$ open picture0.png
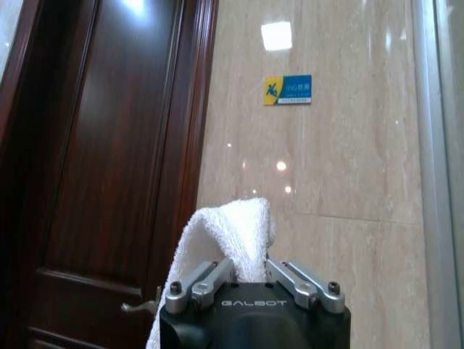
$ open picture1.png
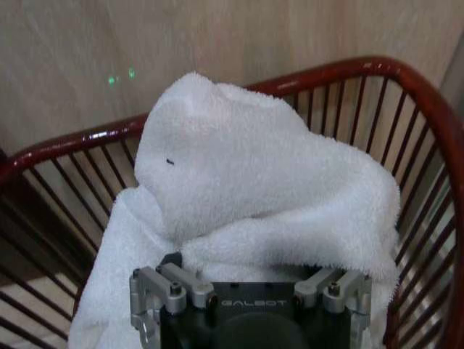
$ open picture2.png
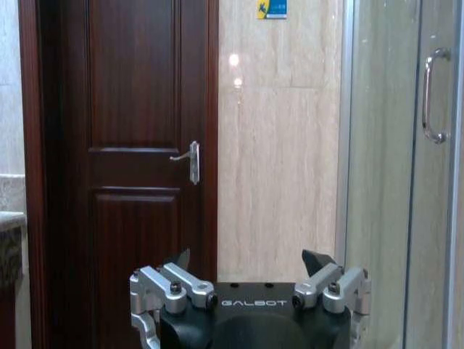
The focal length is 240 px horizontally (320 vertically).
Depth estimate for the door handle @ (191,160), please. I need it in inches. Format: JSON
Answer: {"result_in": 42.1}
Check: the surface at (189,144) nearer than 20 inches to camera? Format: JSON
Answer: {"result": false}
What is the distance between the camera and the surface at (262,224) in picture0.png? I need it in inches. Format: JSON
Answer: {"result_in": 7.4}
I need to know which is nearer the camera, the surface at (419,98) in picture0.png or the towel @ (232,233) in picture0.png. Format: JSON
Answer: {"result": "towel @ (232,233) in picture0.png"}
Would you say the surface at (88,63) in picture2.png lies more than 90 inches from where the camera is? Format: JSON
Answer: {"result": false}
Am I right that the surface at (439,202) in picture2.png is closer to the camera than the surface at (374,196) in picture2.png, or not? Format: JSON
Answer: {"result": true}
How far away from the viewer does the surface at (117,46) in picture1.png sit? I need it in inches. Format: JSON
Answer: {"result_in": 8.7}
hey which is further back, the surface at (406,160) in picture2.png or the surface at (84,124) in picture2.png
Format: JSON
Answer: {"result": "surface at (84,124) in picture2.png"}
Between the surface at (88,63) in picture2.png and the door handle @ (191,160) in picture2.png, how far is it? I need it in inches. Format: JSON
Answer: {"result_in": 22.9}
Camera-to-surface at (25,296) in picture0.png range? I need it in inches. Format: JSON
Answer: {"result_in": 31.6}
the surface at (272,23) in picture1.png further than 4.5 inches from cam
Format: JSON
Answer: {"result": true}
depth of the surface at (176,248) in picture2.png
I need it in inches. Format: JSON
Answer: {"result_in": 43.5}
